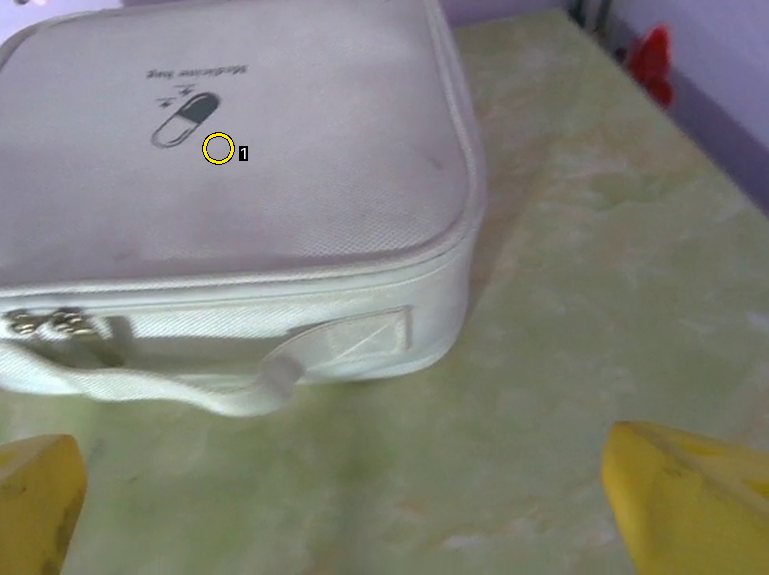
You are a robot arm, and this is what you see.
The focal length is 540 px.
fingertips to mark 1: Left: 5.0 centimetres / up: 1.3 centimetres / forward: 15.7 centimetres
